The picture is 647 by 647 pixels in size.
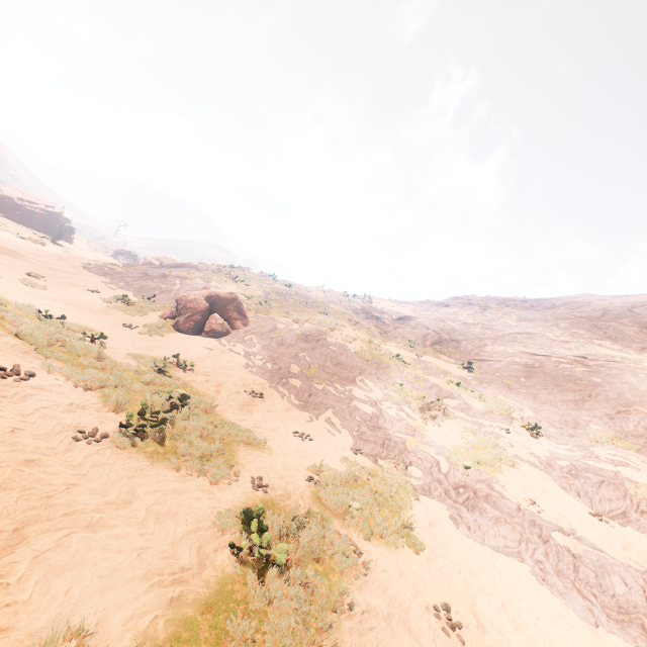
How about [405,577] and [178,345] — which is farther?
[178,345]

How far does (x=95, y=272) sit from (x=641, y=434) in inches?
1343

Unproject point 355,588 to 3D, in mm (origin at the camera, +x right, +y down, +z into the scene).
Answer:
(479, 3993, 4867)

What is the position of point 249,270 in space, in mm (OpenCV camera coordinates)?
(-7422, -5301, 32312)

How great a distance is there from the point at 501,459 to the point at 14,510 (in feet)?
38.2

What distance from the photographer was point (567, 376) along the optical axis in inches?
670

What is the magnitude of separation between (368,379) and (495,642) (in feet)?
32.4

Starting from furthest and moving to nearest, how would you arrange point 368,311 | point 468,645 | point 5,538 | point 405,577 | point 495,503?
point 368,311
point 495,503
point 405,577
point 468,645
point 5,538

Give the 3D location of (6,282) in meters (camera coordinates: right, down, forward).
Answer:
(-12.03, -1.55, 12.28)

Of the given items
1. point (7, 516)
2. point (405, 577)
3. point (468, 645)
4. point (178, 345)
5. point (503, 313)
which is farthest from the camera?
point (503, 313)

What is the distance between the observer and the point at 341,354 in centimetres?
1591

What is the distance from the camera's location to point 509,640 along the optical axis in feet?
17.1

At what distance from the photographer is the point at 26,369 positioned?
6391 millimetres

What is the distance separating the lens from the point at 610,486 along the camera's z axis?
32.3 ft

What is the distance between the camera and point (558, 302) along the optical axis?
3438 centimetres

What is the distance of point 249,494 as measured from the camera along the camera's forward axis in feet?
19.7

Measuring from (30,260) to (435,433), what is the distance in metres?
25.6

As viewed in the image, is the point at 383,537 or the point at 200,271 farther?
the point at 200,271

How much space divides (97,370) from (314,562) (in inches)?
270

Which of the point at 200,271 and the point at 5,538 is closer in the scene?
the point at 5,538

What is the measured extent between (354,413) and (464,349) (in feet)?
50.0

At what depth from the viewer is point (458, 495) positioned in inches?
347

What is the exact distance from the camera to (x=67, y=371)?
7.05 m
